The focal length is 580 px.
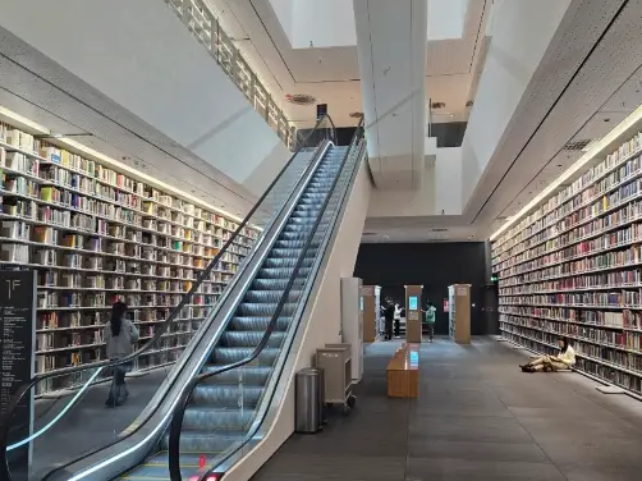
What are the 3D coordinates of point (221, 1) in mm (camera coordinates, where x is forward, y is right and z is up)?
(11973, -1989, 4810)

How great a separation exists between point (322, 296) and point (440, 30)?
857cm

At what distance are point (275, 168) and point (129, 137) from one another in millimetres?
5552

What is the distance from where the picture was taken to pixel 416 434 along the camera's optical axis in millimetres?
5885

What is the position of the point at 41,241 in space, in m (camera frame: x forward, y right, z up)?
(8.15, -3.85, -0.02)

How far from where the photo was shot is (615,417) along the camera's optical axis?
21.4 feet

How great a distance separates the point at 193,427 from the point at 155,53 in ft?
17.3

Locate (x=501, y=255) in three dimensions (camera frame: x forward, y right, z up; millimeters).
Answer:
(19417, 6202, -506)

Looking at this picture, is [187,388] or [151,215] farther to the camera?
[151,215]

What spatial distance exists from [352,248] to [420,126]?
2.80 m

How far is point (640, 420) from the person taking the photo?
638 cm

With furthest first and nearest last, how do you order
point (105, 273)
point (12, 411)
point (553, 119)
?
point (105, 273)
point (553, 119)
point (12, 411)

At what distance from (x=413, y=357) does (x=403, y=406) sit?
2688 millimetres

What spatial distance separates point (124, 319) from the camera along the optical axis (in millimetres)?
7371

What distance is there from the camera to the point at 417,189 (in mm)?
16261

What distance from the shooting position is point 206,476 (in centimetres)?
395

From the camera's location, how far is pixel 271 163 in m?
13.5

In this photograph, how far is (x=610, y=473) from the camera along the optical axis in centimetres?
444

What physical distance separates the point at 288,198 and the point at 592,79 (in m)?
5.63

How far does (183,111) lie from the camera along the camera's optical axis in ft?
29.4

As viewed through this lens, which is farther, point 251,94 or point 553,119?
point 251,94

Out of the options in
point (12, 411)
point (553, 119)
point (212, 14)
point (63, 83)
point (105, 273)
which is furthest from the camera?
point (212, 14)

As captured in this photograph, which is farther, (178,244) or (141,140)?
(178,244)
